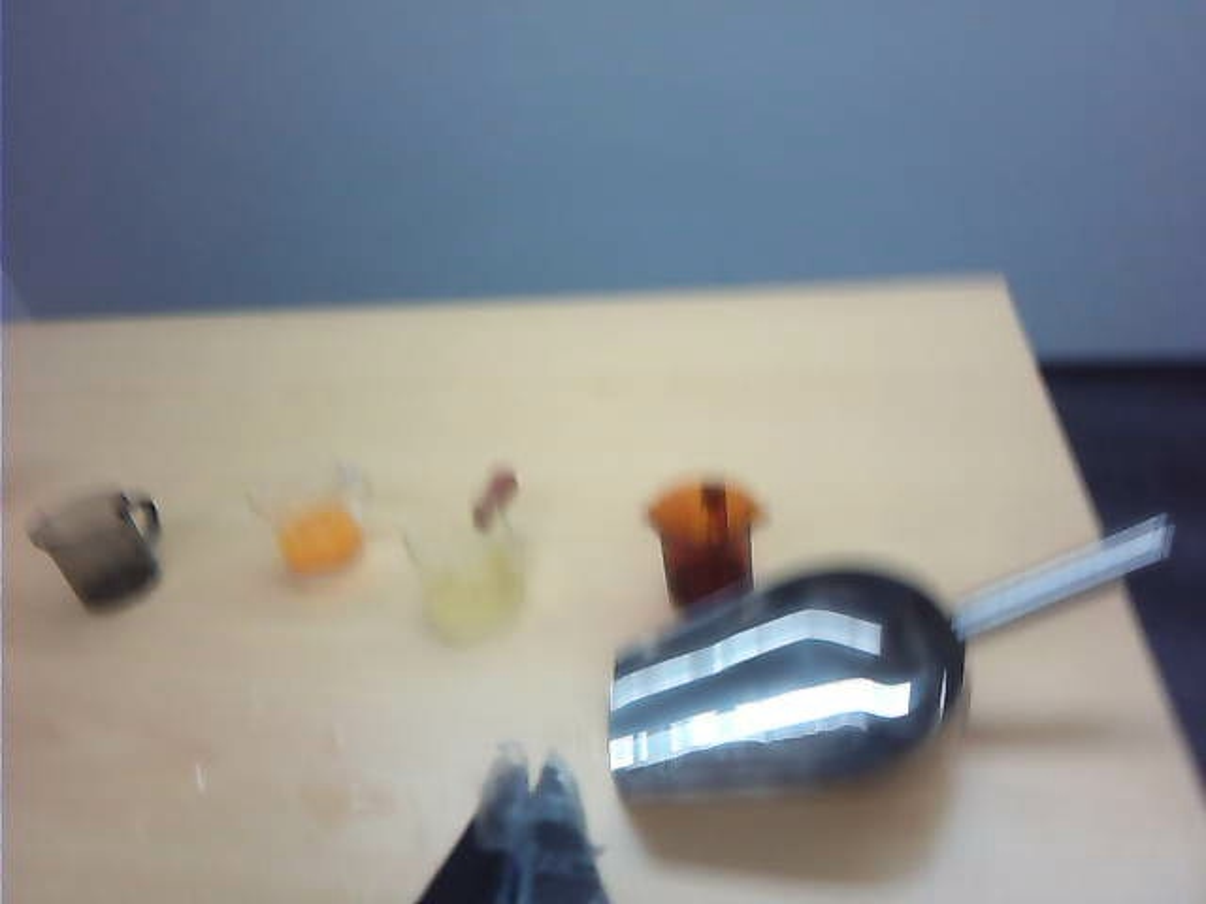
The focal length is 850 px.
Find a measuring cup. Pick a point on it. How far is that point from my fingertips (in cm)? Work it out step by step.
Where the fingertips would meet: pixel (533, 782), depth ≈ 9.6 cm
Measuring cup: pixel (104, 547), depth ≈ 56.5 cm
Ahead = object depth − fingertip depth = 56.5 − 9.6 = 46.9 cm
Right of the fingertips ≈ -32.5 cm
Down from the fingertips ≈ 2.7 cm
Distance = √(ahead² + right² + down²) = √(46.9² + (-32.5)² + 2.7²) = 57.1 cm
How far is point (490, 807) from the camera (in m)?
0.410
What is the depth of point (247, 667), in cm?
51.2
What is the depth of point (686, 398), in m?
0.710
